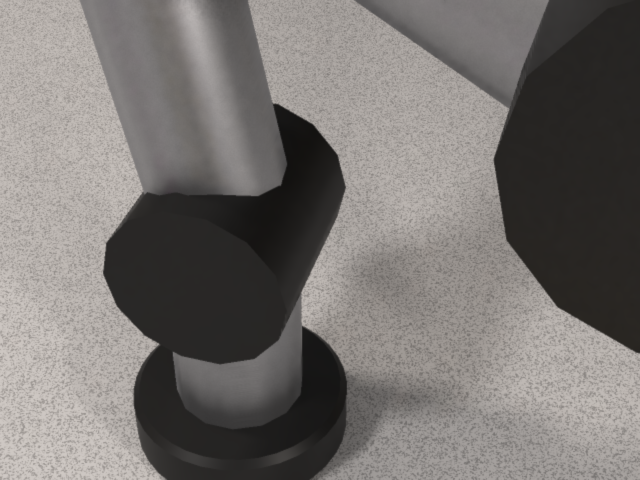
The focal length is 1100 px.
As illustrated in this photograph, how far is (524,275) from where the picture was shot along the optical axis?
0.779 m

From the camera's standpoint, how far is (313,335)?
68.2cm

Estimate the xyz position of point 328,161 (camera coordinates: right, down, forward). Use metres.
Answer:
(0.005, -0.042, 0.586)

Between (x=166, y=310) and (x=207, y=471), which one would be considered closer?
(x=166, y=310)

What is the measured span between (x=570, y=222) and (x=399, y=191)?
24.37 inches

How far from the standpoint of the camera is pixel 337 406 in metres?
0.638

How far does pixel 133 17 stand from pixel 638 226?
29.3 cm

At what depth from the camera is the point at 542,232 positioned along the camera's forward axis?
243 mm

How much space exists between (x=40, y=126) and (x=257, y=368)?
1.384 feet

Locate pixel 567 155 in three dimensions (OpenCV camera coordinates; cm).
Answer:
(5.1, -1.8, 22.9)

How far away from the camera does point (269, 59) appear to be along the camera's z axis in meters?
1.015

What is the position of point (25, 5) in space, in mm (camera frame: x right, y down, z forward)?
(-293, -233, 1098)

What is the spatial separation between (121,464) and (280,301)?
18.6 centimetres

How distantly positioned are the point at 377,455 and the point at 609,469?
0.444 ft

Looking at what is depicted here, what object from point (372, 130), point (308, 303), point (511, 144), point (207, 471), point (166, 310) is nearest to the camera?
point (511, 144)

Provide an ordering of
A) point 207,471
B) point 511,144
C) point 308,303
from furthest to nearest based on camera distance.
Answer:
1. point 308,303
2. point 207,471
3. point 511,144

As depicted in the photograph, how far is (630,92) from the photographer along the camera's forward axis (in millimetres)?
216

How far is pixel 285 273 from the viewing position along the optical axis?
528mm

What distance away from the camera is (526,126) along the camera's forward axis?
0.227 meters

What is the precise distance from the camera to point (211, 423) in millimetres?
625

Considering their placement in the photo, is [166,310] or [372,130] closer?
[166,310]

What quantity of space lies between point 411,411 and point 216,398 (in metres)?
0.134

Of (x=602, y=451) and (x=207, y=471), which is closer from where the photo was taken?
(x=207, y=471)
